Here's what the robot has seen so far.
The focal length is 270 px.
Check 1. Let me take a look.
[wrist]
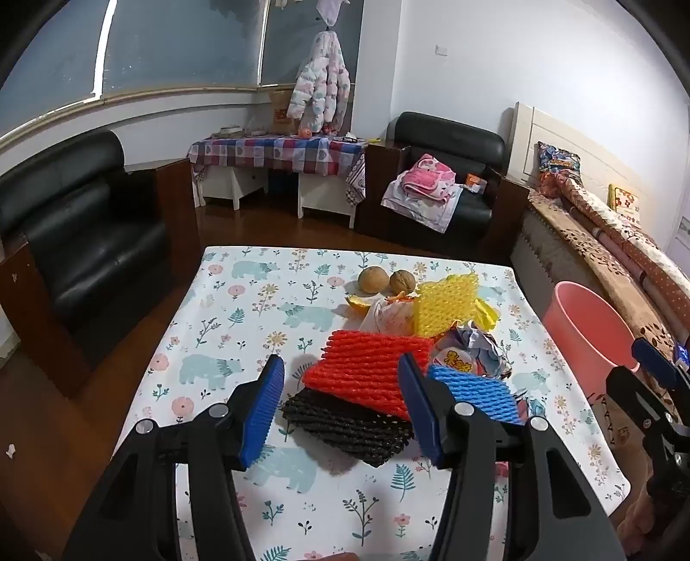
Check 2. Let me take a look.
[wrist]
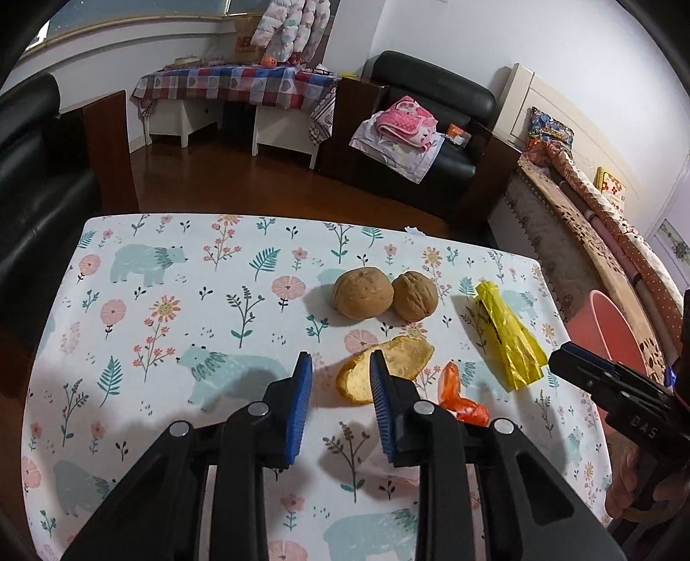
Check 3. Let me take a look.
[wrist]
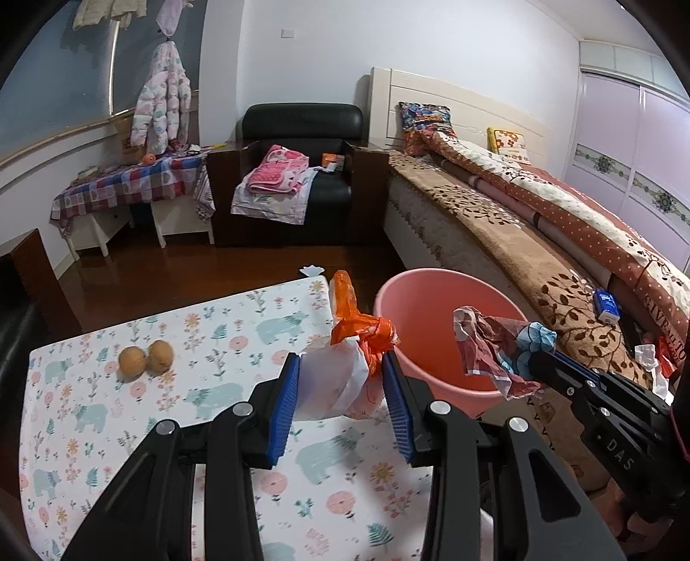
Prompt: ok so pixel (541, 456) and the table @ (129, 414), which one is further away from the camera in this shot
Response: the table @ (129, 414)

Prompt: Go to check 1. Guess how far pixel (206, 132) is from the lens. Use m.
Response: 1.58 meters

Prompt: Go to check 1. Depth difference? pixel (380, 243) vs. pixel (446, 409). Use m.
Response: 1.42 meters

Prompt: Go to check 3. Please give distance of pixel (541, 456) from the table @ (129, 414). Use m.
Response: 0.33 meters

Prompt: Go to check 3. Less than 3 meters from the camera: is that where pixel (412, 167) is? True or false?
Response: true

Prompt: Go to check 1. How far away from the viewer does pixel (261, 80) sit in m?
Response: 1.78 meters

